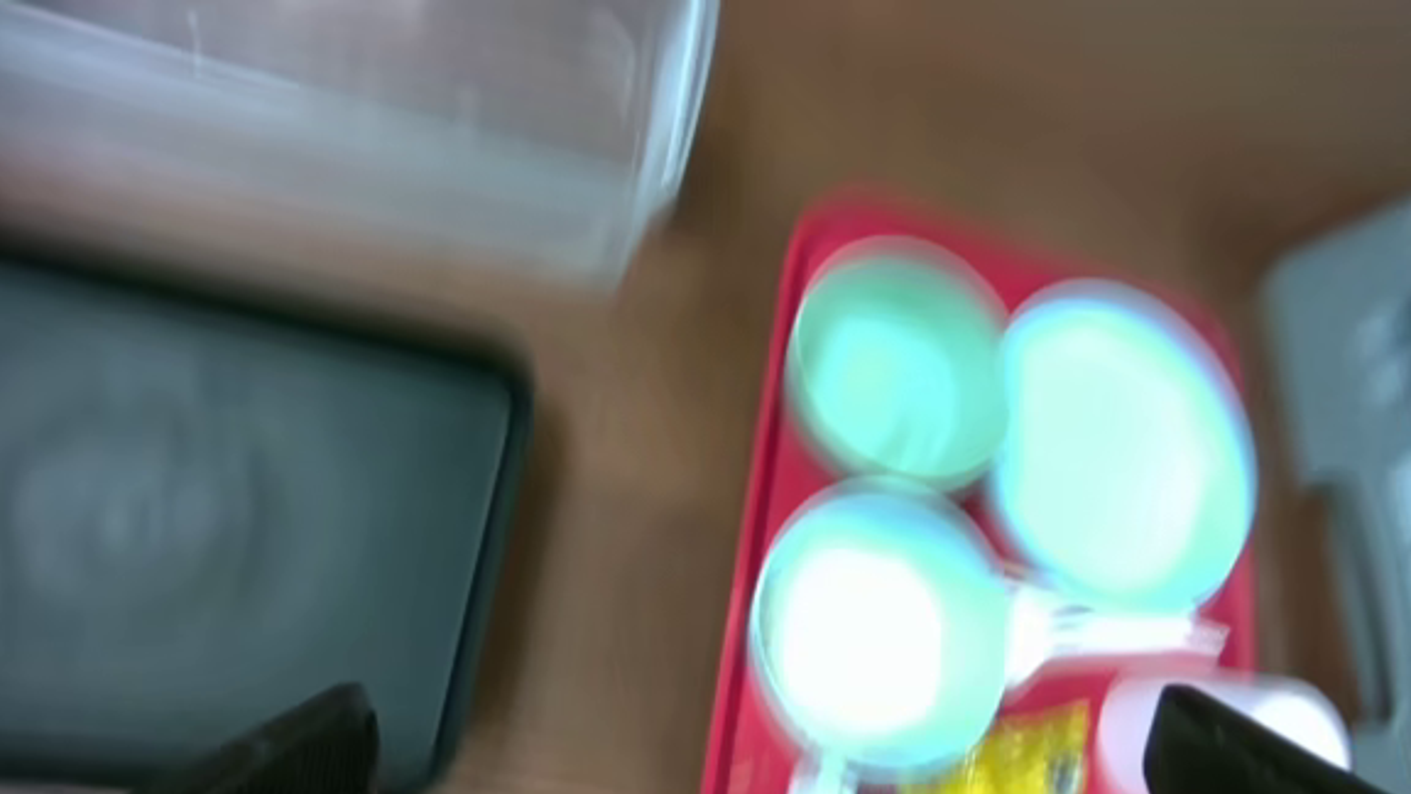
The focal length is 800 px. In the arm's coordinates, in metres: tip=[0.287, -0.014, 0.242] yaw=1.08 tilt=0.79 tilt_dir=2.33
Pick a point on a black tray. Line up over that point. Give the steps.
Black tray: pixel (260, 479)
Spot straight below the gripper: (575, 689)
Offset right in the image ~ -0.128 m
Offset up in the image ~ 0.078 m
Image right, in the arm's axes = (cos(yaw), sin(yaw)) = (cos(1.08), sin(1.08)) = (0.471, 0.882)
Image up, in the arm's axes = (-sin(yaw), cos(yaw)) = (-0.882, 0.471)
Move = offset right * image right + offset up * image up = -0.128 * (0.471, 0.882) + 0.078 * (-0.882, 0.471) = (-0.129, -0.076) m
Goal = tip + move = (0.287, -0.014) + (-0.129, -0.076) = (0.158, -0.090) m
Length of the move = sqrt((-0.129)**2 + (-0.076)**2) = 0.150 m
Lined up before moving (within 0.02 m)? 0.150 >= 0.02, so no
